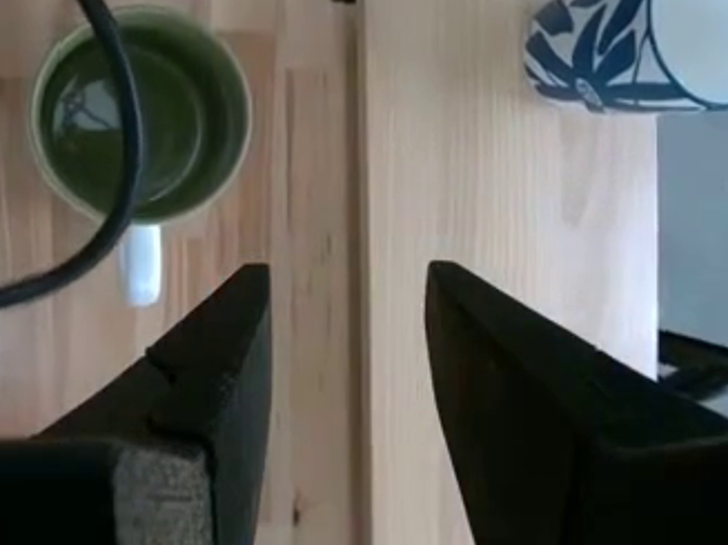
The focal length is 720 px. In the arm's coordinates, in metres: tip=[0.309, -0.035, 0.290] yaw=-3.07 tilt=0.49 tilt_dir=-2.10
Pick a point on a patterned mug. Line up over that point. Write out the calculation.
Patterned mug: pixel (662, 38)
Spot straight below the gripper: (165, 233)
Offset right in the picture ≈ 0.207 m
Offset up in the picture ≈ 0.085 m
Picture right, in the arm's axes = (cos(yaw), sin(yaw)) = (cos(-3.07), sin(-3.07)) = (-0.997, -0.072)
Picture up, in the arm's axes = (-sin(yaw), cos(yaw)) = (0.072, -0.997)
Move = offset right × picture right + offset up × picture up = 0.207 × (-0.997, -0.072) + 0.085 × (0.072, -0.997) = (-0.200, -0.100) m
Target = tip + move = (0.309, -0.035) + (-0.200, -0.100) = (0.109, -0.135) m
Distance to move = √((-0.200)² + (-0.100)²) = 0.224 m
Lined up before the move (within 0.02 m)? 0.224 ≥ 0.02, so no
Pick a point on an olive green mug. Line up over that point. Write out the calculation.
Olive green mug: pixel (192, 87)
Spot straight below the gripper: (165, 233)
Offset right in the picture ≈ 0.022 m
Offset up in the picture ≈ 0.076 m
Picture right, in the arm's axes = (cos(yaw), sin(yaw)) = (cos(-3.07), sin(-3.07)) = (-0.997, -0.072)
Picture up, in the arm's axes = (-sin(yaw), cos(yaw)) = (0.072, -0.997)
Move = offset right × picture right + offset up × picture up = 0.022 × (-0.997, -0.072) + 0.076 × (0.072, -0.997) = (-0.016, -0.077) m
Target = tip + move = (0.309, -0.035) + (-0.016, -0.077) = (0.293, -0.112) m
Distance to move = √((-0.016)² + (-0.077)²) = 0.079 m
Lined up before the move (within 0.02 m)? 0.079 ≥ 0.02, so no
